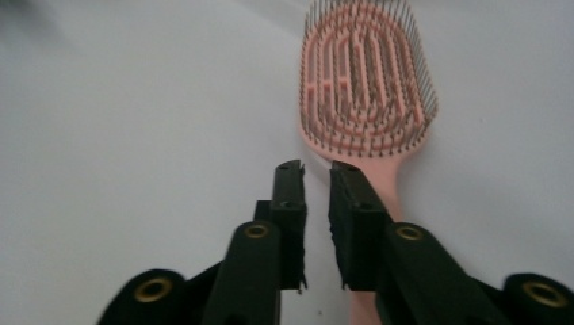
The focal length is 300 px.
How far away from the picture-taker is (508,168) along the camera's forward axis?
0.485 feet

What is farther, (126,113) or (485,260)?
(126,113)

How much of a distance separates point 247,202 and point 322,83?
0.272 feet

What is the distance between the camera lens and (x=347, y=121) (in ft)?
0.509

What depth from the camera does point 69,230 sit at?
0.522ft

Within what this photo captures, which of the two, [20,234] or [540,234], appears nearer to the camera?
[540,234]

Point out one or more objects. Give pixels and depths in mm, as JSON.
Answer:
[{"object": "pink hairbrush", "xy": [366, 81], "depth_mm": 169}]

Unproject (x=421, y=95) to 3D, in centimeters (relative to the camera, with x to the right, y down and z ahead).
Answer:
(7.8, -3.9, 17.0)

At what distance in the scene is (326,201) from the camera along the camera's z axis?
0.151 meters

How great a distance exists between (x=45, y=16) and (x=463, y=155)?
0.354 metres

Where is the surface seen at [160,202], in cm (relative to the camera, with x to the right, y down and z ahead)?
(-6.9, 2.2, 16.1)

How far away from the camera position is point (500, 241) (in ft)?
0.433

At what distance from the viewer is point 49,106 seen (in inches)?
8.20

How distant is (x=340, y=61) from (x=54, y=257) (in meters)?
0.192

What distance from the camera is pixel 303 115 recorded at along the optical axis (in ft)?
0.547

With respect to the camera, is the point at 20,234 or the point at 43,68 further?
the point at 43,68

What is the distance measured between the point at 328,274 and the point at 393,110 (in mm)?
91

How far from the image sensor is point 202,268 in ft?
0.461
